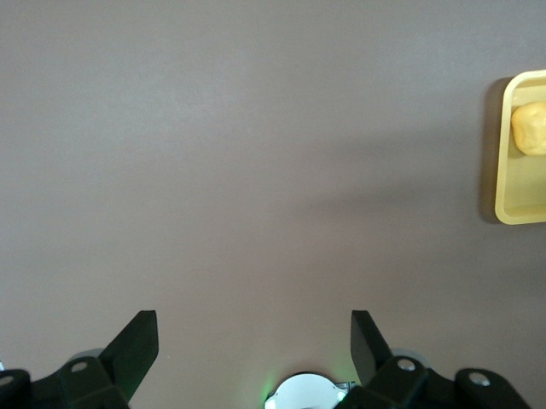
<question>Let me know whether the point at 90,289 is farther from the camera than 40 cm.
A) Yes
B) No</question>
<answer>A</answer>
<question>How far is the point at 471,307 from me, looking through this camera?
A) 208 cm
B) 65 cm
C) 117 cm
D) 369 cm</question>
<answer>B</answer>
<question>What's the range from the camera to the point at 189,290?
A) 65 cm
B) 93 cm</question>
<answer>A</answer>
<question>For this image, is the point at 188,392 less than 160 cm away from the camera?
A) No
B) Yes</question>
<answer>B</answer>
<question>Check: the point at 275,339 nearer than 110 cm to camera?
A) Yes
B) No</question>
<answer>A</answer>
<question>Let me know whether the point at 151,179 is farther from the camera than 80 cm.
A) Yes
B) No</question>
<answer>B</answer>
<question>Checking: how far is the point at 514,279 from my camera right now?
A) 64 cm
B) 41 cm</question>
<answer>A</answer>
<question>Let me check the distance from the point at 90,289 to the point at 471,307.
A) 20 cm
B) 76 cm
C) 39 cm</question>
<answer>B</answer>
